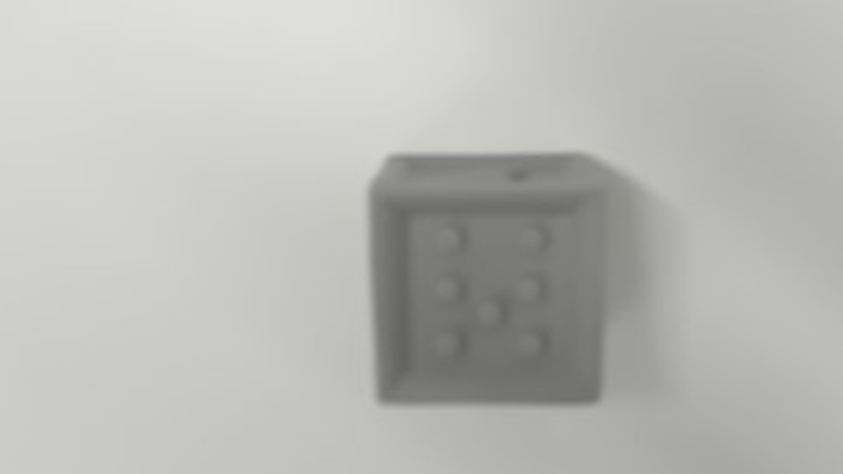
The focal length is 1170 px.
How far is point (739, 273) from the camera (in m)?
0.326
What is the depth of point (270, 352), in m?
0.333
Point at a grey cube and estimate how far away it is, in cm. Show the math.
Pixel: (488, 245)
Endpoints: (375, 277), (602, 277)
Size in the image = 602 − 375 = 227 px
True size ≈ 5.3 cm
Distance from the camera = focal length × true size ÷ size in the image = 1170 × 5.3 ÷ 227 = 27.3 cm
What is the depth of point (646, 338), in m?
0.332
